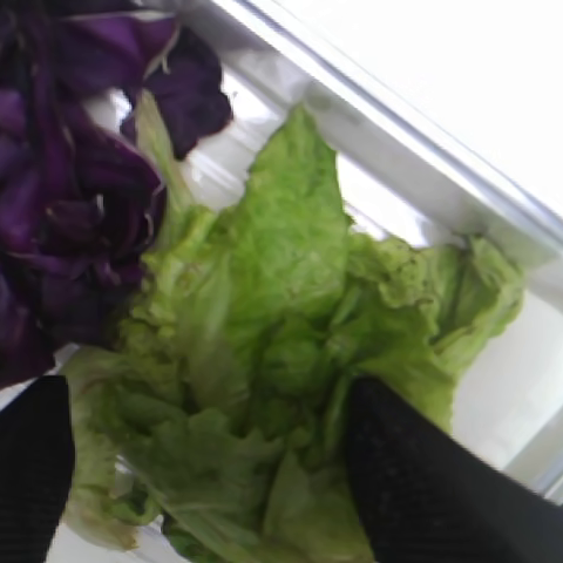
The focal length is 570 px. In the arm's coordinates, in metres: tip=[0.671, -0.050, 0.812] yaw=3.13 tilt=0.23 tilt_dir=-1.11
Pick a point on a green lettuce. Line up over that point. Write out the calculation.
Green lettuce: pixel (268, 305)
Spot straight below the gripper: (211, 422)
Gap right in the picture ~ 0.012 m
Gap up in the picture ~ 0.025 m
Picture right, in the arm's axes = (cos(yaw), sin(yaw)) = (cos(3.13), sin(3.13)) = (-1.000, 0.012)
Picture up, in the arm's axes = (-sin(yaw), cos(yaw)) = (-0.012, -1.000)
Move = gap right * picture right + gap up * picture up = 0.012 * (-1.000, 0.012) + 0.025 * (-0.012, -1.000) = (-0.012, -0.025) m
New position = tip + move = (0.671, -0.050) + (-0.012, -0.025) = (0.659, -0.075) m
Distance to move = sqrt((-0.012)**2 + (-0.025)**2) = 0.028 m
Already lined up (within 0.02 m)? 0.028 >= 0.02, so no
